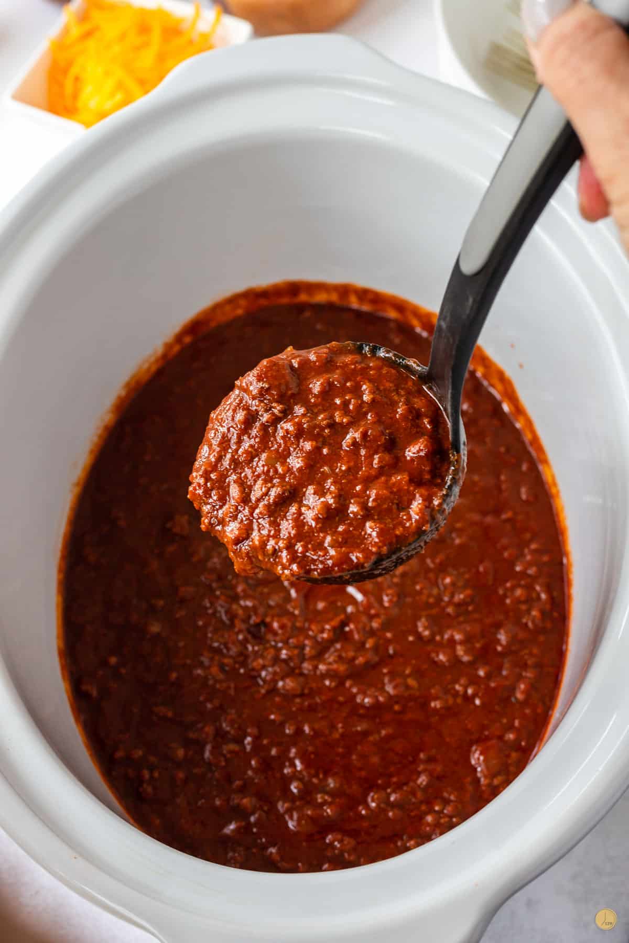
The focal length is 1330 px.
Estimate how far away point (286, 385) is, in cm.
46.8
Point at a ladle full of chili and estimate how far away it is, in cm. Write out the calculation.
Pixel: (370, 409)
Opposite edges: (249, 571), (573, 134)
Apparent size = √((573 − 249)² + (571 − 134)²) = 544 px
Actual size ≈ 18.7 cm
Distance = focal length × actual size / apparent size = 1330 × 18.7 / 544 = 45.7 cm
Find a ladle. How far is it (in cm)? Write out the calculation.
Pixel: (480, 286)
Opposite edges: (371, 578), (551, 97)
Apparent size = √((551 − 371)² + (578 − 97)²) = 514 px
Actual size ≈ 16.4 cm
Distance = focal length × actual size / apparent size = 1330 × 16.4 / 514 = 42.4 cm
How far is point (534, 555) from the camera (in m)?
0.535
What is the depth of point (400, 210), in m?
0.541
